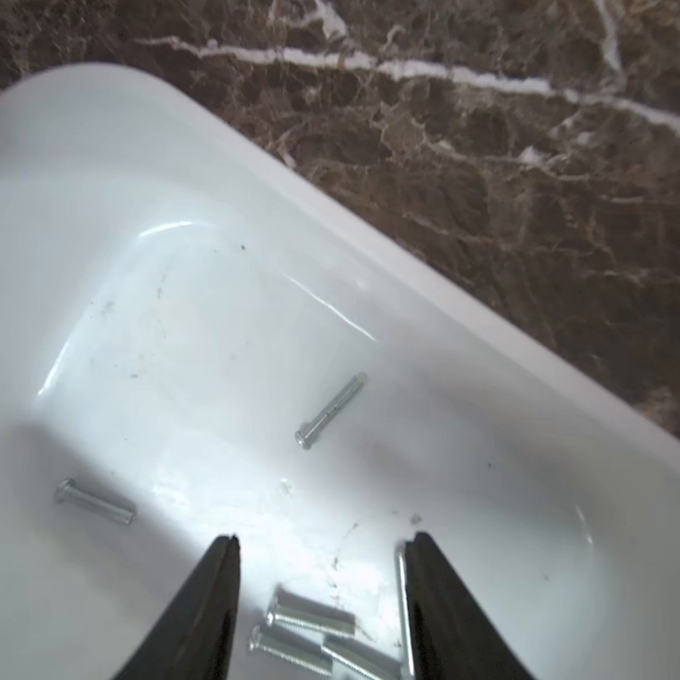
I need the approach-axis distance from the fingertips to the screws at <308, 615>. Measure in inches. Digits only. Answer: 1.0
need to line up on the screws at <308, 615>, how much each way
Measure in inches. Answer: left 0.1, down 2.5
